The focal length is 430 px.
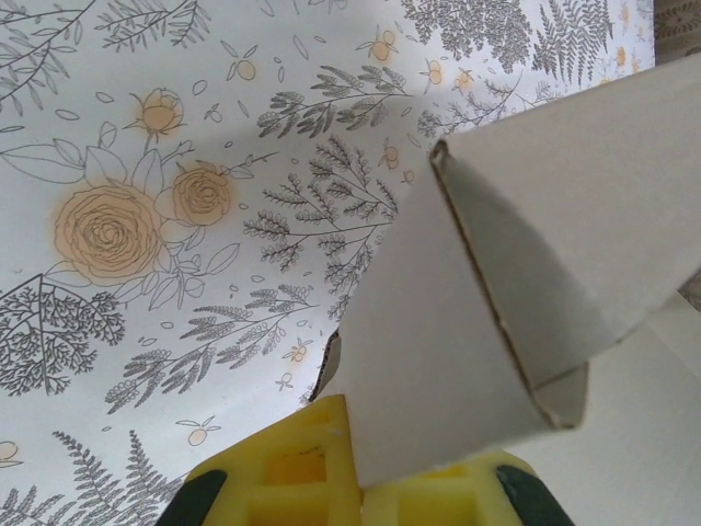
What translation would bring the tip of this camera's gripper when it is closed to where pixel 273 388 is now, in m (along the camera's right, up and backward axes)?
(-0.045, -0.032, -0.135)

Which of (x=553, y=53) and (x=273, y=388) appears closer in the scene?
(x=273, y=388)

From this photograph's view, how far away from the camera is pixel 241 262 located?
212 mm

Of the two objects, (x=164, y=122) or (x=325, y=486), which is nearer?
(x=325, y=486)

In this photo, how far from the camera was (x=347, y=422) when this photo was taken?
0.079 meters

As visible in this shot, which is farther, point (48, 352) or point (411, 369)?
point (48, 352)

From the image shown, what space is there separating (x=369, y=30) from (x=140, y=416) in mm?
237

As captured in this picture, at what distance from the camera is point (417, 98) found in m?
0.274

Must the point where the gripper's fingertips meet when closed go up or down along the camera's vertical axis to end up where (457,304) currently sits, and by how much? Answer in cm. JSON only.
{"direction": "up", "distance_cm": 2.9}

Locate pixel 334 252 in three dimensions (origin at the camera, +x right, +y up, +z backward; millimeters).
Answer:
(-11, 6, -245)

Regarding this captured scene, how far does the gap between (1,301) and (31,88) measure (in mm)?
80

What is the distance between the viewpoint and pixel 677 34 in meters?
0.519

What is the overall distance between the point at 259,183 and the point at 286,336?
82 millimetres

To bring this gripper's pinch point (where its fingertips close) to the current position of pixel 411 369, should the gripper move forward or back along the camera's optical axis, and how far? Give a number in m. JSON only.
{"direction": "back", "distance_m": 0.033}

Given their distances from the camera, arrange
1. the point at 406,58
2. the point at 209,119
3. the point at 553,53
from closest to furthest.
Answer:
the point at 209,119 → the point at 406,58 → the point at 553,53

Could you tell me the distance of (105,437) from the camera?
181mm

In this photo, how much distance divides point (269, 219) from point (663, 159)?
0.182 metres

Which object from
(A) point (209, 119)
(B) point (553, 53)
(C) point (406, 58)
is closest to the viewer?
(A) point (209, 119)

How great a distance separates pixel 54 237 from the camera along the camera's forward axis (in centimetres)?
16.4

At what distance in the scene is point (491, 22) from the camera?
0.313 m

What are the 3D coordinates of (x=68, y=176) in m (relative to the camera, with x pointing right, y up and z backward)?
(-0.112, 0.034, -0.166)

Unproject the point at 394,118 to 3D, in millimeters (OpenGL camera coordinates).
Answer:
(25, 90, -264)

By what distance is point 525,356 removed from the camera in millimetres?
45

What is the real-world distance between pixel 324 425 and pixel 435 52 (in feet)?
0.888

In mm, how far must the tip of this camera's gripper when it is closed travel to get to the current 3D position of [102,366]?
138

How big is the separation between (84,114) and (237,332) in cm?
11.5

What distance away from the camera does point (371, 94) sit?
0.252 meters
